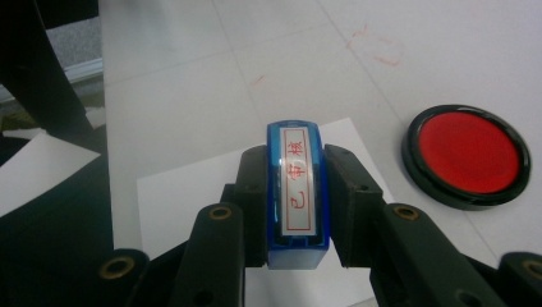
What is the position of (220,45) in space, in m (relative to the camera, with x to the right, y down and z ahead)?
(-0.043, -0.092, 0.237)

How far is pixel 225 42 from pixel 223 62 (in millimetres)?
23

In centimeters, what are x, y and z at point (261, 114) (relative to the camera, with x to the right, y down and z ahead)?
(-0.7, -2.8, 20.1)

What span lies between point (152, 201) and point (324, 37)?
0.609 ft

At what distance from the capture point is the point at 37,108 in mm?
368

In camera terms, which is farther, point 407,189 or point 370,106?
point 370,106

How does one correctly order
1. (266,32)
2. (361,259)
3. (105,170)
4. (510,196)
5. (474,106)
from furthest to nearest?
(266,32) > (105,170) > (474,106) > (510,196) > (361,259)

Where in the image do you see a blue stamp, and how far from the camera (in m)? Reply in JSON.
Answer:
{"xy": [297, 192], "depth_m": 0.086}

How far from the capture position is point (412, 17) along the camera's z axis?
24.3 centimetres

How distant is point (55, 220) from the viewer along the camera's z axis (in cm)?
18.5

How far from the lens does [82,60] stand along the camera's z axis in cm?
117.8

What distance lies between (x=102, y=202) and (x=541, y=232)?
0.887 feet

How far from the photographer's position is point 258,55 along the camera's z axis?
229 millimetres

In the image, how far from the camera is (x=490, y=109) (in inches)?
7.68

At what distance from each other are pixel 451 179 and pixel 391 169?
0.107 ft

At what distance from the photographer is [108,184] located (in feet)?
0.67

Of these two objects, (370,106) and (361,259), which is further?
(370,106)

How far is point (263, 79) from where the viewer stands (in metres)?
0.22
